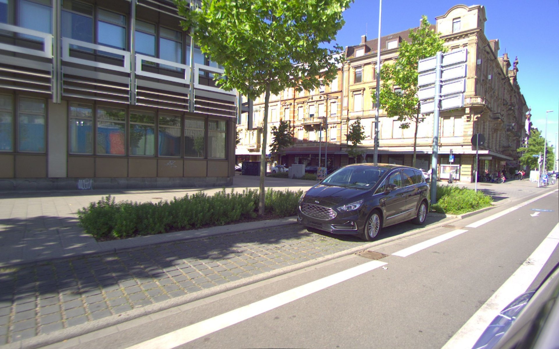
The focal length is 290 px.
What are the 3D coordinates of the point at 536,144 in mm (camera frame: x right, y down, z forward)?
(38869, -3872, 43153)

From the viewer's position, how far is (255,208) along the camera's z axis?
29.4ft

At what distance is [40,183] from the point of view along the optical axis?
1118 cm

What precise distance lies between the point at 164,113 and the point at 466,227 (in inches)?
507

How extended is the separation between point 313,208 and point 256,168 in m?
28.4

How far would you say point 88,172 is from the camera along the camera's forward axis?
39.6 ft

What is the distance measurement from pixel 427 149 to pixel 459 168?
13.3 ft

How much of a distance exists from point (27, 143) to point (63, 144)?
1.19 metres

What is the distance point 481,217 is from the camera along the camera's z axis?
31.4ft

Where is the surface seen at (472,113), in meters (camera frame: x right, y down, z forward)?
(21.52, -6.05, 31.62)

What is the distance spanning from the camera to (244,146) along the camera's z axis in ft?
185

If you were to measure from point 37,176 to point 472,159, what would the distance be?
37.2 m

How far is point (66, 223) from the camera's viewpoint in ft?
21.3

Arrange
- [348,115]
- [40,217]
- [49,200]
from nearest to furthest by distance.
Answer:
[40,217]
[49,200]
[348,115]

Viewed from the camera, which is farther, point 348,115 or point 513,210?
point 348,115

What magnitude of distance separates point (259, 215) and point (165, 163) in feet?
25.5

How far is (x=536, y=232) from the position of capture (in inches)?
281

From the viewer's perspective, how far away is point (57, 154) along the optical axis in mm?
11424

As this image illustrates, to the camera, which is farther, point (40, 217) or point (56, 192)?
point (56, 192)

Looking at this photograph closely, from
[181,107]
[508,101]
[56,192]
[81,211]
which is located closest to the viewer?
[81,211]

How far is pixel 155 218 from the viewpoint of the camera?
19.3ft

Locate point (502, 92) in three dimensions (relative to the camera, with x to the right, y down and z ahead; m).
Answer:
(35.19, -11.71, 44.86)

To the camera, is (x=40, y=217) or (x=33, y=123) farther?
(x=33, y=123)
